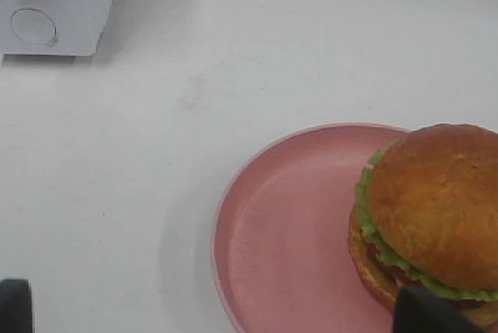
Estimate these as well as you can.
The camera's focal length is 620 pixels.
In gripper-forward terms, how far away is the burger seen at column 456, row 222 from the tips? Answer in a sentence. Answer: In the pointing direction, the distance still to close between the jaws and the burger seen at column 456, row 222 is 178 millimeters.
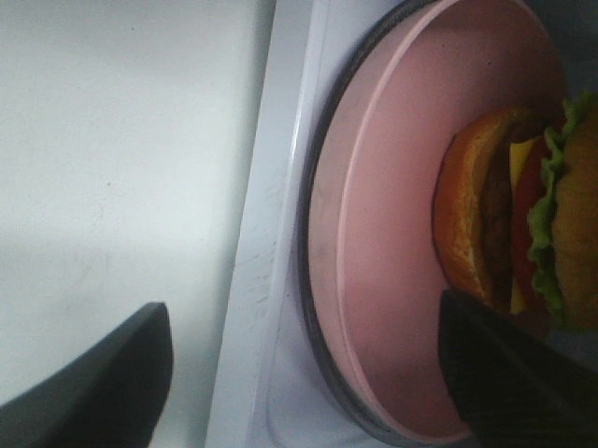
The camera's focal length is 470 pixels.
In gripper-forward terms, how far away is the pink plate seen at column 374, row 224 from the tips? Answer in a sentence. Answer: In the pointing direction, the distance still to close between the jaws and the pink plate seen at column 374, row 224 is 110 millimeters.
